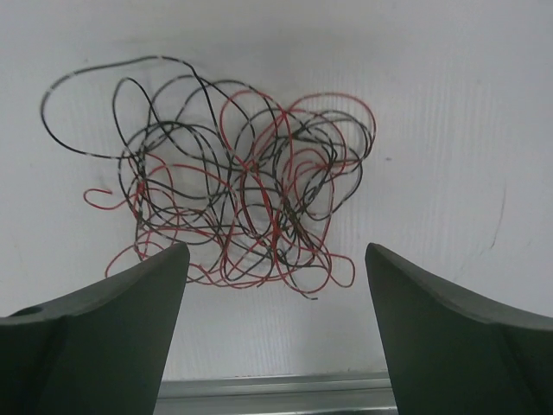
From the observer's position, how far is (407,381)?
102mm

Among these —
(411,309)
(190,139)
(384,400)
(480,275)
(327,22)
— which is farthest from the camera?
(384,400)

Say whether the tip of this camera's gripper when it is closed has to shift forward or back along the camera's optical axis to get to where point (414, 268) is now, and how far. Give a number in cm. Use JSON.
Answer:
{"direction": "back", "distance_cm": 3.9}

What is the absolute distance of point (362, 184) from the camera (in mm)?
253

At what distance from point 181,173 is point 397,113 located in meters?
0.163

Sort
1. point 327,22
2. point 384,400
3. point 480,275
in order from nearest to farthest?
point 327,22
point 480,275
point 384,400

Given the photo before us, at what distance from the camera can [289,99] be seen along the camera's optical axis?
23.9cm

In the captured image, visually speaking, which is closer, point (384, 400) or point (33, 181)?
point (33, 181)

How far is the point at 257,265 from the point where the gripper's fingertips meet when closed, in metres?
0.130

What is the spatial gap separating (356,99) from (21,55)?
0.238 meters

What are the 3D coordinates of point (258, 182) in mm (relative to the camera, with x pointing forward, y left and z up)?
(252, 18, 17)

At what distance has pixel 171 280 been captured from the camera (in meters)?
0.126

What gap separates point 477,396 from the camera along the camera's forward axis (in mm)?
70

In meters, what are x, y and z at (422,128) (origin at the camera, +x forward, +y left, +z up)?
(0.245, -0.100, 0.055)

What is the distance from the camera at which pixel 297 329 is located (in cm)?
29.8

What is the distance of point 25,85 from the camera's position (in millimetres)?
243

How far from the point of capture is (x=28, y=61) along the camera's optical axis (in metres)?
0.239

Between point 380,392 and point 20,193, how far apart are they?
0.343 metres

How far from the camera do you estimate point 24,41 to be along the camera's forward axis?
23.6cm

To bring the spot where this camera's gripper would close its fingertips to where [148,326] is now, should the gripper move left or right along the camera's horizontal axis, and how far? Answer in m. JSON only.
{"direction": "left", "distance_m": 0.040}

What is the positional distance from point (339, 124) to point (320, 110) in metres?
0.016

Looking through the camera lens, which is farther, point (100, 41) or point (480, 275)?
point (480, 275)

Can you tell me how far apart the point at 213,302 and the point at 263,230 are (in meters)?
0.082

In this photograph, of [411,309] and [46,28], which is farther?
[46,28]

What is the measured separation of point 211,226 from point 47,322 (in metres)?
0.204

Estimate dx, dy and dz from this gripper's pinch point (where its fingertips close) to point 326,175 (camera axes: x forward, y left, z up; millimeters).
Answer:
(102, -33, 39)

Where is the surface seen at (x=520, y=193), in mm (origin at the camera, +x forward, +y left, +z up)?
(258, -179, 9)
